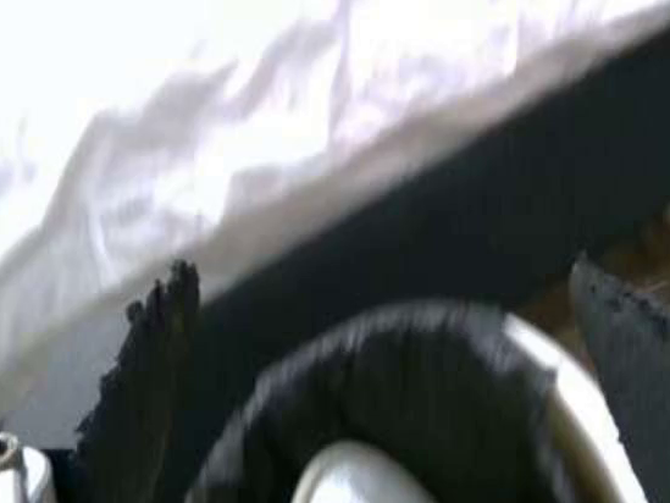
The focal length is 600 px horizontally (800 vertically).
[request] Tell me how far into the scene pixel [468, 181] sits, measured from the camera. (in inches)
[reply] Around 22.9 inches.
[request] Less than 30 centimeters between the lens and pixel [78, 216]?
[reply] No.
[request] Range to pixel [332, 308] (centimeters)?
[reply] Around 60.0 centimeters.
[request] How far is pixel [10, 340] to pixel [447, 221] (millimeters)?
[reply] Around 402 millimeters.
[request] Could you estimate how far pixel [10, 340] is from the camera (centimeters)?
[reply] Around 48.9 centimeters.
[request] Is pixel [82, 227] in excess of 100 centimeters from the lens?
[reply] No.
